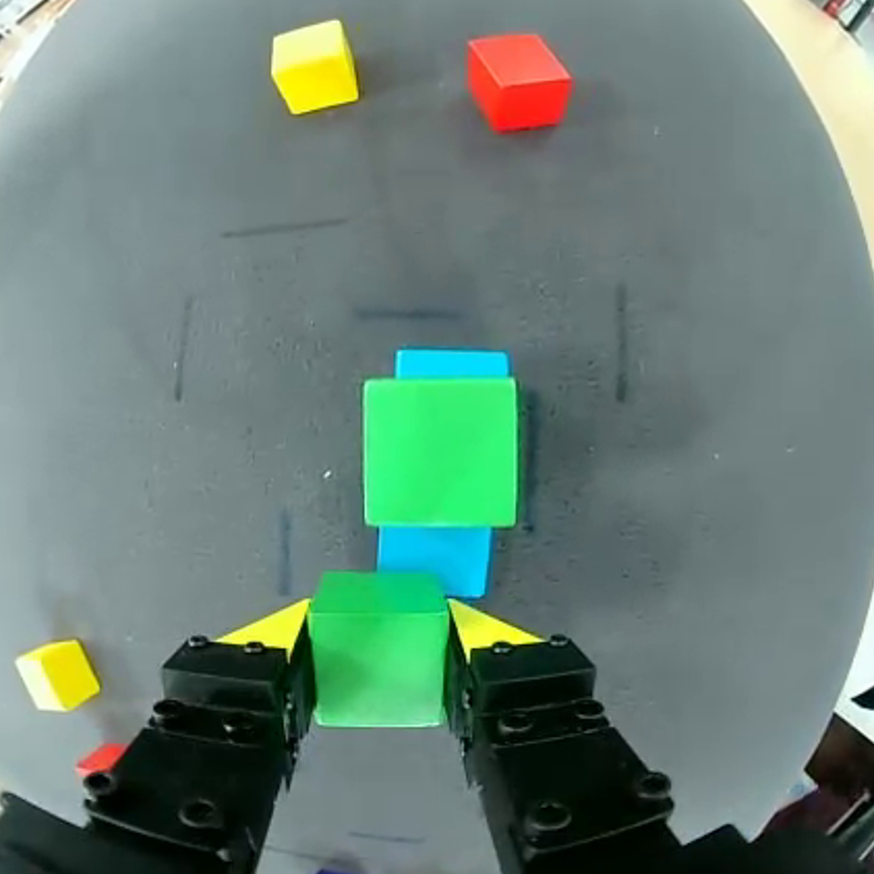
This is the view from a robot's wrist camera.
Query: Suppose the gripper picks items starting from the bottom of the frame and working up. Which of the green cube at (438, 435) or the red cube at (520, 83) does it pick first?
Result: the green cube
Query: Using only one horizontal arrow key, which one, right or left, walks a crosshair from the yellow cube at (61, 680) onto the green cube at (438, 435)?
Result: right
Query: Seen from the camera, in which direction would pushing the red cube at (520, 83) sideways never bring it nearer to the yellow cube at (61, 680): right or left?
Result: right
